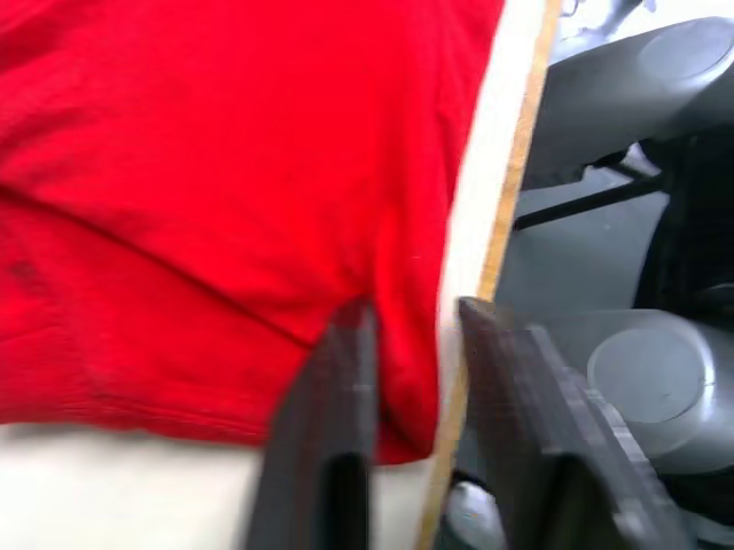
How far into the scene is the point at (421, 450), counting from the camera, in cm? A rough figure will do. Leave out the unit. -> 9
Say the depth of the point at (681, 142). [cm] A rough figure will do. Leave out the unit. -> 30
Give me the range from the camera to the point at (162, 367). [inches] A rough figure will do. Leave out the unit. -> 3
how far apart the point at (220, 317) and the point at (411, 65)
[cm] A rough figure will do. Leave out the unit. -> 8
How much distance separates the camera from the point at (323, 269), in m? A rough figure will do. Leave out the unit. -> 0.10
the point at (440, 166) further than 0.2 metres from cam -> no
